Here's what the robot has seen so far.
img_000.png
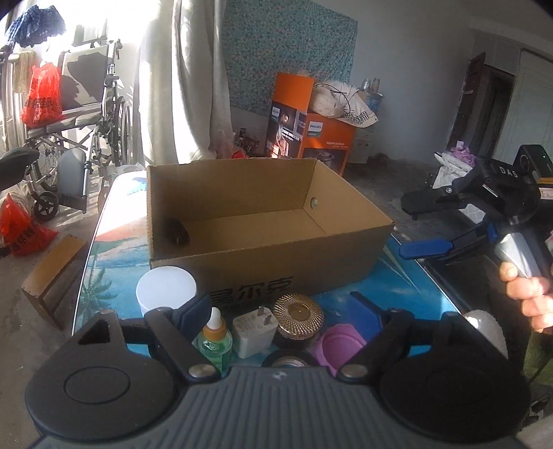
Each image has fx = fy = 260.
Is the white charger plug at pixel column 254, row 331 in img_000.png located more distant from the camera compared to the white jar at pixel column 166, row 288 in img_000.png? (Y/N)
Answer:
Y
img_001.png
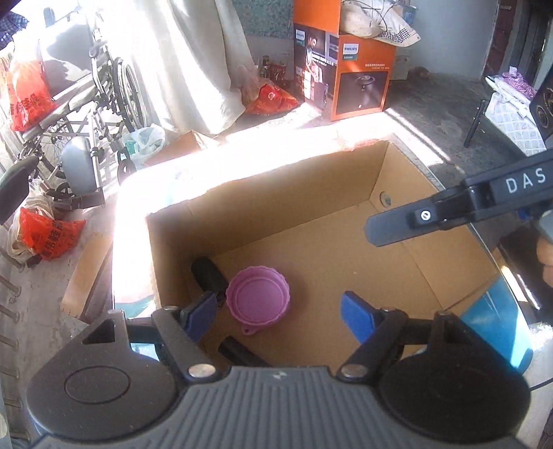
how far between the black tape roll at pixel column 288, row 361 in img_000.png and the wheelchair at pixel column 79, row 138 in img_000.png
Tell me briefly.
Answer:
approx 64.1 inches
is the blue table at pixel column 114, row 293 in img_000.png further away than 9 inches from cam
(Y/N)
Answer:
Y
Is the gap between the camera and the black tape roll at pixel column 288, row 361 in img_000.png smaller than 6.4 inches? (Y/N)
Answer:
N
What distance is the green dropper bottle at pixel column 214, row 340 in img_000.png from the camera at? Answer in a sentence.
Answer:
The green dropper bottle at pixel column 214, row 340 in img_000.png sits about 8.3 inches away.
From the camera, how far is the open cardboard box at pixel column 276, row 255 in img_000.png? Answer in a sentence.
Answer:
I'd say 10.7 inches.
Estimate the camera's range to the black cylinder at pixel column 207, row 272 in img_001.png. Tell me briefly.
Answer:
12.8 inches from the camera.
